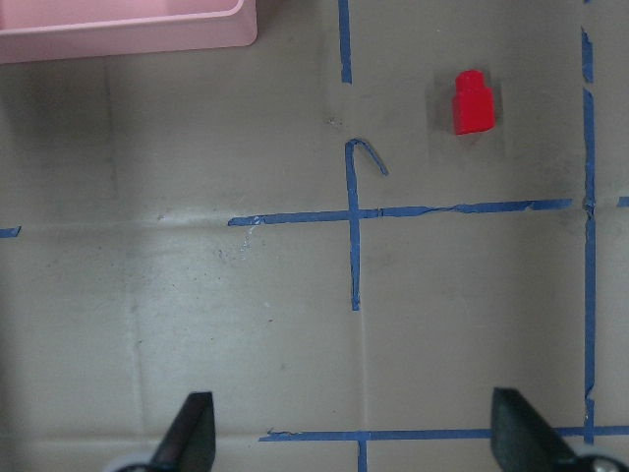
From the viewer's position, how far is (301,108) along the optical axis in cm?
47.3

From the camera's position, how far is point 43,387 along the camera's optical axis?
52.3 centimetres

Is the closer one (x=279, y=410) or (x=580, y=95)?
(x=580, y=95)

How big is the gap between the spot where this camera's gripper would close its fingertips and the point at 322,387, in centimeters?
35.6

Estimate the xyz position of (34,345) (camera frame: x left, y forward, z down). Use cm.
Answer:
(32.1, 51.9, 12.5)

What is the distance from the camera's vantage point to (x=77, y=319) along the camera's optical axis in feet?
1.681

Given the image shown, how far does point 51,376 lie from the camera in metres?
0.521

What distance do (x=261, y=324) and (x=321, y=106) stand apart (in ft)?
0.786

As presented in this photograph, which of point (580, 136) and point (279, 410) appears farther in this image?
point (279, 410)

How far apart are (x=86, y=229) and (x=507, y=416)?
1.589ft

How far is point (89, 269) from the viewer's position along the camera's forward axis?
19.92 inches

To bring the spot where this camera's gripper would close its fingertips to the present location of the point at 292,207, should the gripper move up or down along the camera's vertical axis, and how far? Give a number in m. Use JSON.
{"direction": "up", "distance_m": 0.087}

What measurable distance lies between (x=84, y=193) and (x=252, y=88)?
217 mm

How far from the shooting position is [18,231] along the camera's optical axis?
1.666 ft

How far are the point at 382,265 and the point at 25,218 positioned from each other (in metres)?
0.398

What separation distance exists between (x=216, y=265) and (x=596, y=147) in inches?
16.07

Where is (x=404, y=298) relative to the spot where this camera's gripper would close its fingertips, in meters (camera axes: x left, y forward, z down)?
(-0.081, 0.324, 0.008)

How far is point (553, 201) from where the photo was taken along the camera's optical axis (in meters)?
0.464

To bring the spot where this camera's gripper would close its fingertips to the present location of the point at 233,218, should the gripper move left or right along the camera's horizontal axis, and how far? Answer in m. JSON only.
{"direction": "left", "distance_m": 0.101}

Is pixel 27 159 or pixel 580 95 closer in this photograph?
pixel 580 95

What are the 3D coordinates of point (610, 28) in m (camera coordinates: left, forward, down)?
(-0.289, 0.445, -0.204)

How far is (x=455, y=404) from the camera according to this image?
1.608 feet

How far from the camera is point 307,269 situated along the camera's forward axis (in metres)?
0.488

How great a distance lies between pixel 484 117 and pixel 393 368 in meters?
0.272

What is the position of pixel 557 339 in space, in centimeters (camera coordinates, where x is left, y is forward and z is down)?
(-25.2, 47.6, 10.8)
